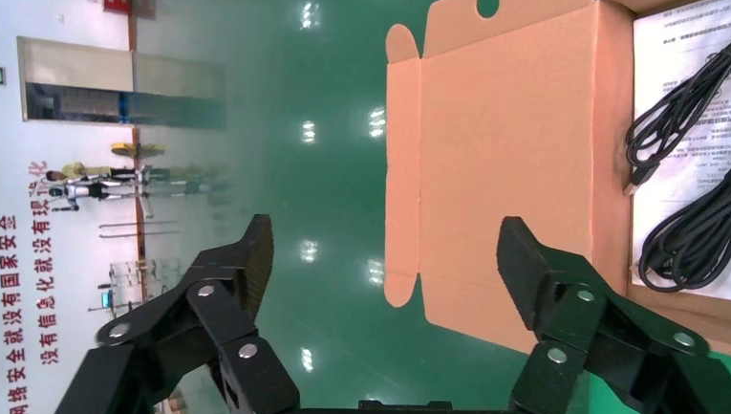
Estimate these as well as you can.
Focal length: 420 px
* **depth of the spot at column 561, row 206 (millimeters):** 340
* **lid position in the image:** column 510, row 146
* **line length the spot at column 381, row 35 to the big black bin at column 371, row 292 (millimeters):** not visible
